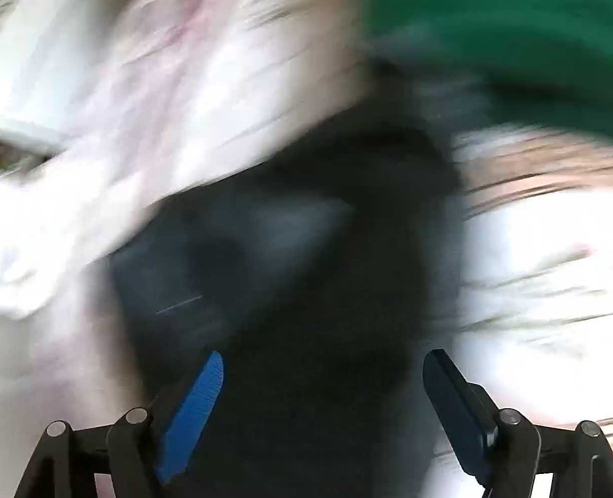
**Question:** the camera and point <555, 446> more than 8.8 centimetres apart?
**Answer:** no

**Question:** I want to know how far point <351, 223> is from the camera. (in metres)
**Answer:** 0.119 metres

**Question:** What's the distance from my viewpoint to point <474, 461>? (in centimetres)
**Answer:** 4.9 centimetres

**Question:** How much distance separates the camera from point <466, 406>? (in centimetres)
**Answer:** 6.3 centimetres

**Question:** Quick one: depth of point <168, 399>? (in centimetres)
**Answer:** 6.9 centimetres

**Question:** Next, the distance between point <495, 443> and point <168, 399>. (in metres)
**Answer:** 0.079 metres

